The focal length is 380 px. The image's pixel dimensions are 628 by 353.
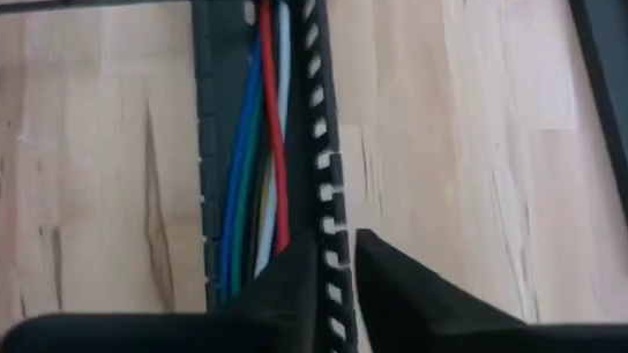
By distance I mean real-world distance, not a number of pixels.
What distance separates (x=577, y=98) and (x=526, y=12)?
0.06 m

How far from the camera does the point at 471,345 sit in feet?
0.16

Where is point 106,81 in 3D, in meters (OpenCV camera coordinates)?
(-0.090, -0.041, 0.157)

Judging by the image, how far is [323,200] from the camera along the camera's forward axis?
15.3 centimetres

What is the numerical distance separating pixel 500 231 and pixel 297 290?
0.17 meters

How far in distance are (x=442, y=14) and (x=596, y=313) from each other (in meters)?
0.19

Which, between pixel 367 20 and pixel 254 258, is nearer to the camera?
pixel 254 258

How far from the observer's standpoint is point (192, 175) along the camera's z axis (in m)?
0.16

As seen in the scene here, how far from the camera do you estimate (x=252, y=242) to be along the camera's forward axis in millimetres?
146

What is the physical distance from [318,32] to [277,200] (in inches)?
2.83

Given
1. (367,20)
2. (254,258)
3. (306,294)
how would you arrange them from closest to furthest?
(306,294), (254,258), (367,20)

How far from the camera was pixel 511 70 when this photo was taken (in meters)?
0.22

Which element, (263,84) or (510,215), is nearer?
(263,84)

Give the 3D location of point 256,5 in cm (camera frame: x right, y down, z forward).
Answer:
(-2.5, -7.6, 16.3)

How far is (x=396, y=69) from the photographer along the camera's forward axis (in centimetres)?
19.7

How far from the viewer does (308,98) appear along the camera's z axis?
158mm

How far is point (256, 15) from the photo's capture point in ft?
0.53
